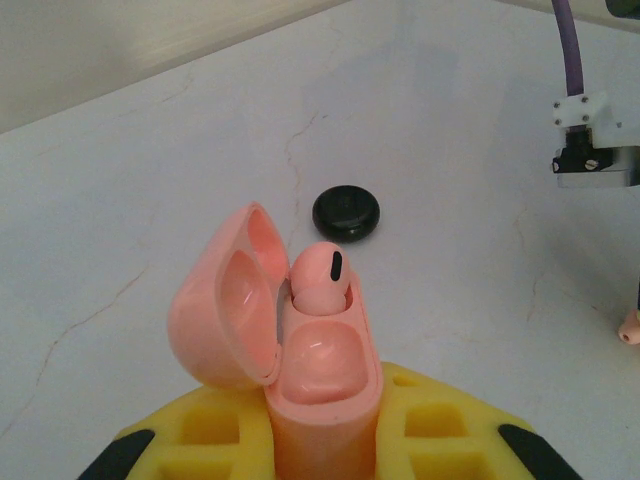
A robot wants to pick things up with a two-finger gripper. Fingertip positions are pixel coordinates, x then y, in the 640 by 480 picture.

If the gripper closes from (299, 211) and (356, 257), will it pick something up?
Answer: No

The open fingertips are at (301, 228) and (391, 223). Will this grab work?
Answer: Yes

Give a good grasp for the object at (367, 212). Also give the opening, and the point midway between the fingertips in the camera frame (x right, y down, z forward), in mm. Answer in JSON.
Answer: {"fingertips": [[300, 218], [392, 218]], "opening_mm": 69, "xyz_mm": [19, -16, 296]}

